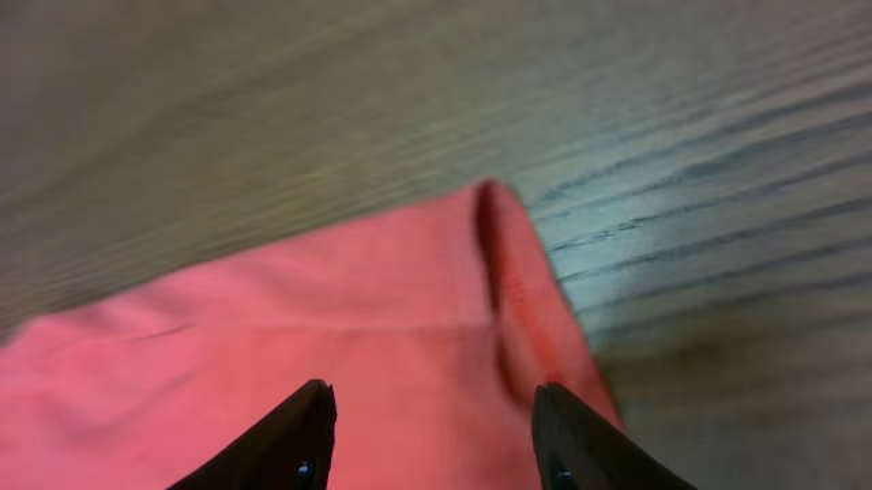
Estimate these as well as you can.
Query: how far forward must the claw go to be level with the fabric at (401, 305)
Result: Still 7.4 cm.
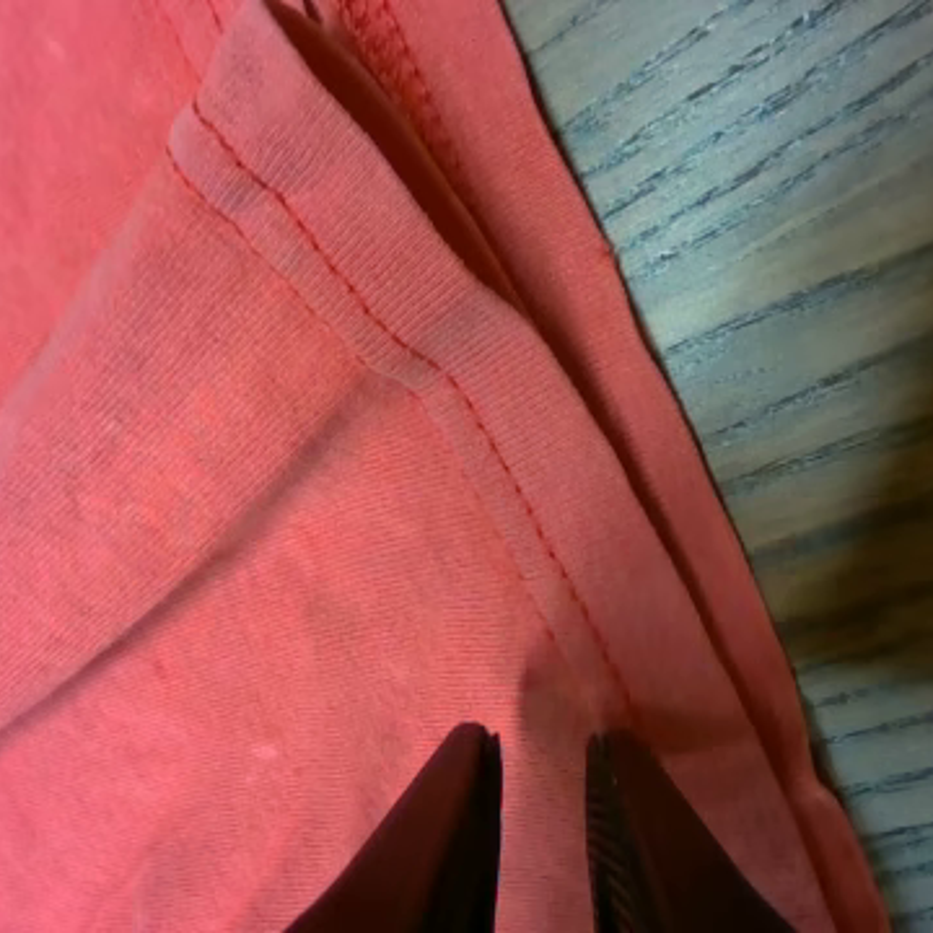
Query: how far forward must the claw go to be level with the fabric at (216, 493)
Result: Still 3.0 cm.
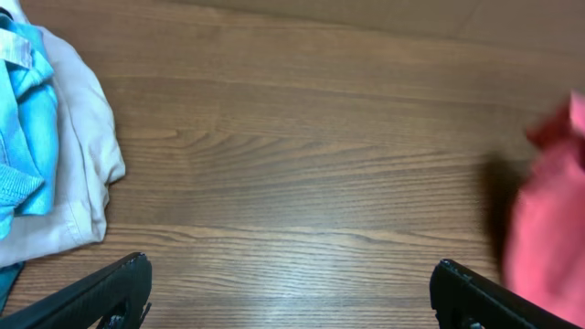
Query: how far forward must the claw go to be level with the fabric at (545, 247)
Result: Still 19.6 cm.
